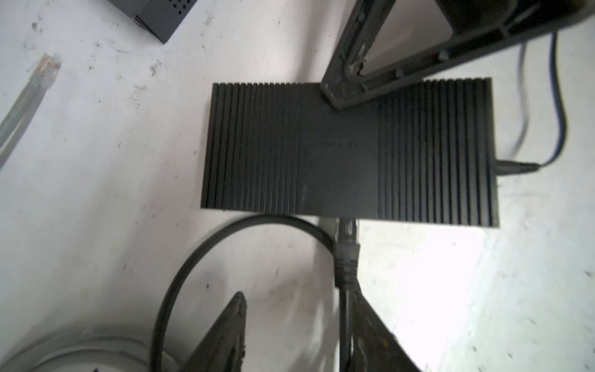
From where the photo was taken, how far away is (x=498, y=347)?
10.7cm

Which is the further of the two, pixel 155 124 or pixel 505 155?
pixel 155 124

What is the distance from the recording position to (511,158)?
0.382ft

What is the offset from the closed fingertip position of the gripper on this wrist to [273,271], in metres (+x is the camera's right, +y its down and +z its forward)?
(-0.013, -0.001, 0.032)

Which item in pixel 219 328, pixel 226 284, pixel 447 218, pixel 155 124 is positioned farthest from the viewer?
pixel 155 124

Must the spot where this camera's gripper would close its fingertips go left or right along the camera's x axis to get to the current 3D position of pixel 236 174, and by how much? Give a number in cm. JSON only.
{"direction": "left", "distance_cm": 3.3}

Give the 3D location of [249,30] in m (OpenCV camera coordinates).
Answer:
(-0.033, -0.099, 0.146)

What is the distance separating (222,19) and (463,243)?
0.673 ft

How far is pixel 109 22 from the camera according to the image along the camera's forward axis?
16.4 centimetres

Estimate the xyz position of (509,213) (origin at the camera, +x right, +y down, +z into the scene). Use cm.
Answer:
(11.6, 1.6, 11.4)

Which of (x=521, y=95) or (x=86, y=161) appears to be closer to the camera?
(x=521, y=95)

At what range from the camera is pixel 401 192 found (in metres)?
0.104

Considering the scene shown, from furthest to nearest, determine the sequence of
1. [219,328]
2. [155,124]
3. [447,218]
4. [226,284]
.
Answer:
[155,124], [226,284], [447,218], [219,328]

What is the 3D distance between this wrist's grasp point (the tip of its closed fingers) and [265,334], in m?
0.046

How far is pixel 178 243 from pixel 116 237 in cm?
4.7

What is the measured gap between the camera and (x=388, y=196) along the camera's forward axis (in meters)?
0.105

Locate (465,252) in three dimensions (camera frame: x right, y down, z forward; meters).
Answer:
(0.093, 0.036, 0.114)

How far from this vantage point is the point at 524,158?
4.55 inches

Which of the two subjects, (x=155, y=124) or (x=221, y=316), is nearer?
(x=221, y=316)

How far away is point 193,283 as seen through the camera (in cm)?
13.2

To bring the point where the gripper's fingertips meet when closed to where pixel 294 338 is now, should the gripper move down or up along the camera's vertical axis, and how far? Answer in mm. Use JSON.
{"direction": "down", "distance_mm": 34}

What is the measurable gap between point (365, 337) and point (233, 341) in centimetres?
4.7

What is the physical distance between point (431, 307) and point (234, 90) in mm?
158

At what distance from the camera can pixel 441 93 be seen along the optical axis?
0.352 ft

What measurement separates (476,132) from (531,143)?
0.043 meters

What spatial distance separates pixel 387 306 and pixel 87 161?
8.75 inches

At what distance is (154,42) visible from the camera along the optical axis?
0.514ft
